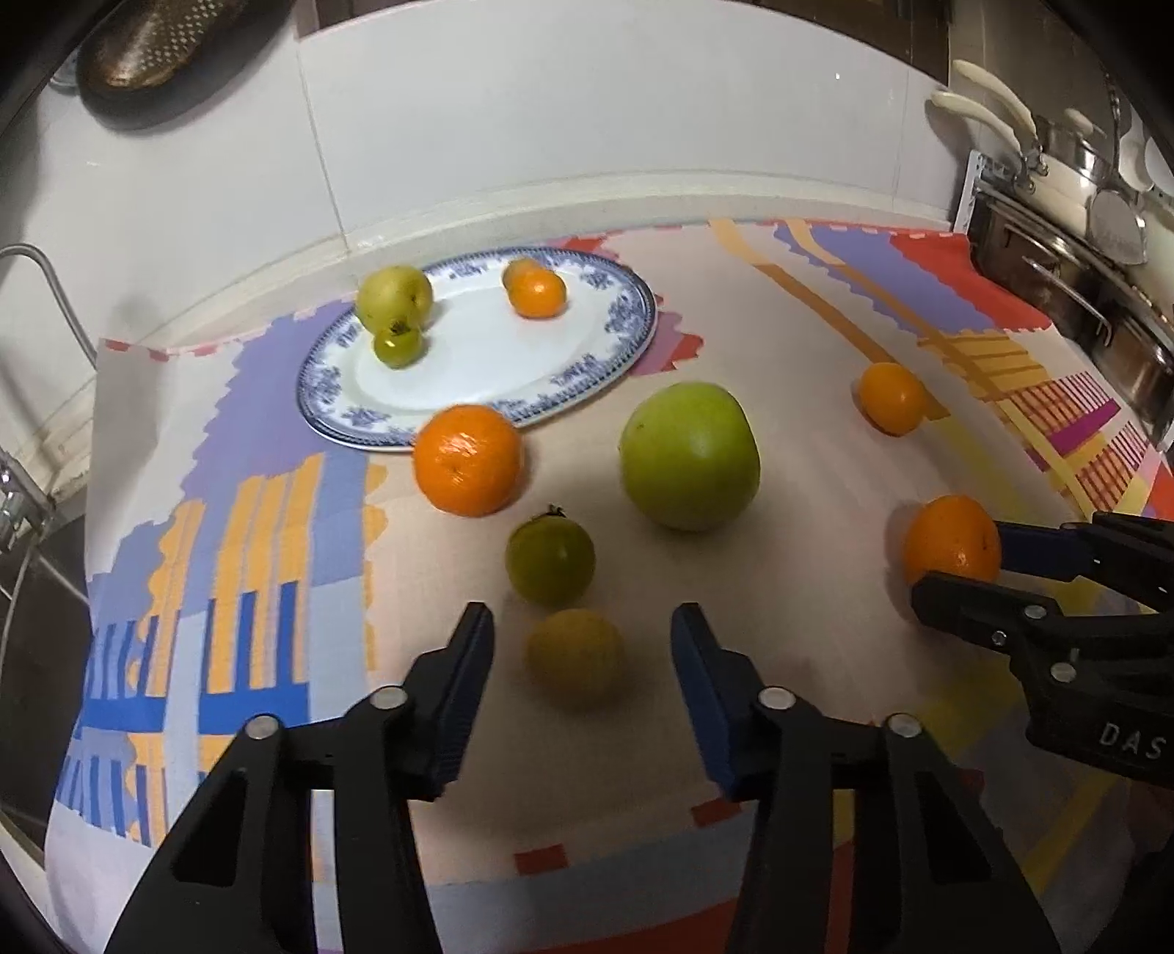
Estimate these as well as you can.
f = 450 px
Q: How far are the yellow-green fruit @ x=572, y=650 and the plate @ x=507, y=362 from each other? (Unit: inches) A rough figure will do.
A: 6 in.
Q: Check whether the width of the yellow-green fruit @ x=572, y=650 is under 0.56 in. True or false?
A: False.
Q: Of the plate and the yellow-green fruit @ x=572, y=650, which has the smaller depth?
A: The yellow-green fruit.
